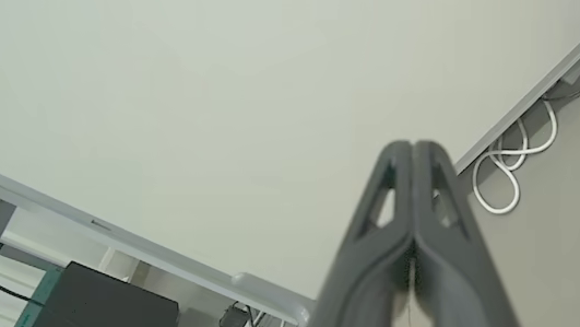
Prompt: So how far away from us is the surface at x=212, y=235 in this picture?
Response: Approximately 1.015 m

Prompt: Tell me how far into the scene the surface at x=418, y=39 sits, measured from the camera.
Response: Approximately 0.738 m

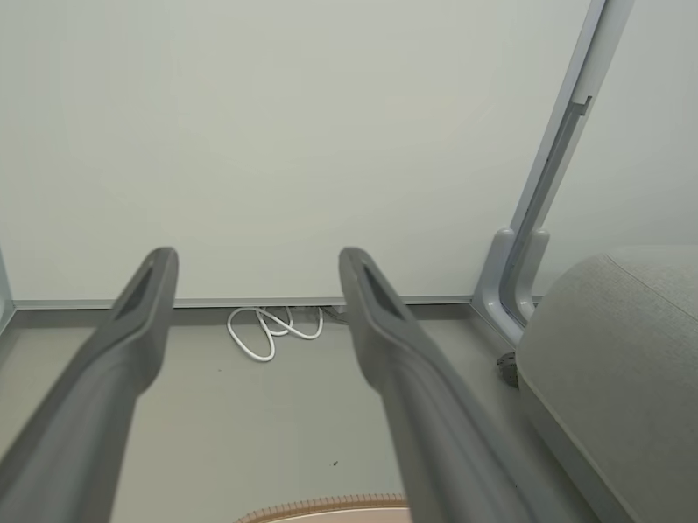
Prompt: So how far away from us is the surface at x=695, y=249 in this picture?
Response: Approximately 0.653 m

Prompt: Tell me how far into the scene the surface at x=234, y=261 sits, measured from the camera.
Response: Approximately 0.767 m

